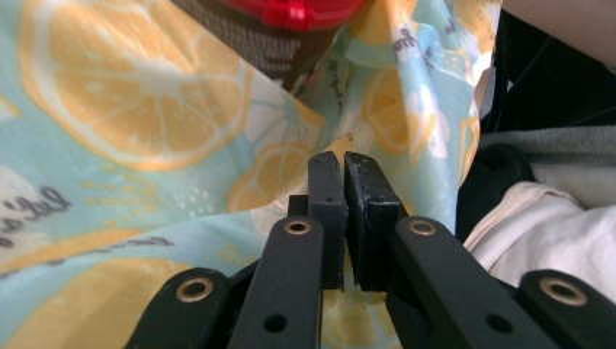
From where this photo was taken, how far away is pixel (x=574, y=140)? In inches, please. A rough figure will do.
About 11 inches

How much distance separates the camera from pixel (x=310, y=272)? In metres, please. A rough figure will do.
About 0.06 metres

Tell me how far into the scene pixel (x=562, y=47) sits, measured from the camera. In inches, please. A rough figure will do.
About 12 inches

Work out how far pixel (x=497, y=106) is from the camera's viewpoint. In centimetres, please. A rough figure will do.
About 35 centimetres

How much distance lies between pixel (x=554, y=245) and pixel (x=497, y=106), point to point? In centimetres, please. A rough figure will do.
About 17 centimetres

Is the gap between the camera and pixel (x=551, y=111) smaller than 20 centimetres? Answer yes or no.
No

